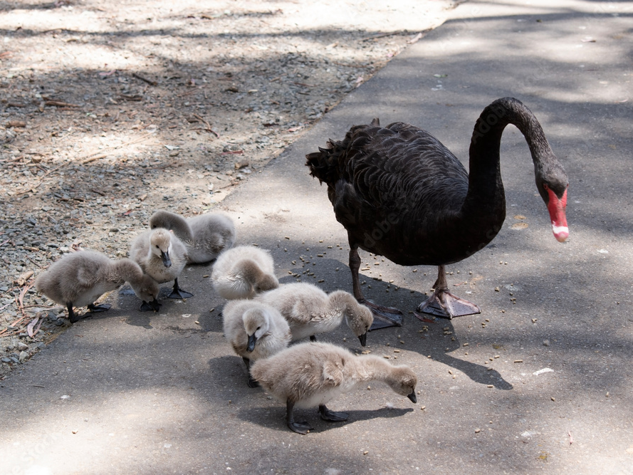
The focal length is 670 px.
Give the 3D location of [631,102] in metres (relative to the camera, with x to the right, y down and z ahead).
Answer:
(3.40, -1.46, 7.22)

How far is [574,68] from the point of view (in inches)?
321

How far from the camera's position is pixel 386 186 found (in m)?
4.21

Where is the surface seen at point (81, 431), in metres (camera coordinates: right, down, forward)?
(-1.20, 0.99, 3.41)

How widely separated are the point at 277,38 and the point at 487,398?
21.6 feet

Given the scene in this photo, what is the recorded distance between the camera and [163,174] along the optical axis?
618cm

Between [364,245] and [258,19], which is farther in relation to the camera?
[258,19]

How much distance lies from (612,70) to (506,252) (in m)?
4.25

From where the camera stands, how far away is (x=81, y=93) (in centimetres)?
746

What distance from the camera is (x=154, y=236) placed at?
4267 millimetres

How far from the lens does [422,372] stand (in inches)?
153

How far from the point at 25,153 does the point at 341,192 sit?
3.50 metres

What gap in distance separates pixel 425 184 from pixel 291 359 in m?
1.42

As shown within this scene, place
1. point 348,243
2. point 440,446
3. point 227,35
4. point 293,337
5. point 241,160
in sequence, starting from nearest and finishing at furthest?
point 440,446
point 293,337
point 348,243
point 241,160
point 227,35

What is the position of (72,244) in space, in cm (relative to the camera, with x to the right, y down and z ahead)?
(-188, 5, 515)

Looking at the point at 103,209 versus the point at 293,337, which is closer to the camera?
the point at 293,337

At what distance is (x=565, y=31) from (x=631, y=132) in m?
3.16

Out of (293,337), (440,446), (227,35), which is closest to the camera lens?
(440,446)

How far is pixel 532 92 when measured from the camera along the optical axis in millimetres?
7604

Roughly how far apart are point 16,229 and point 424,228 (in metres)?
3.28

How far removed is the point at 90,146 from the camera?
21.5 feet

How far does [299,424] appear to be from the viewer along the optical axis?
3.44m

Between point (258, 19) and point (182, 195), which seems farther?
point (258, 19)
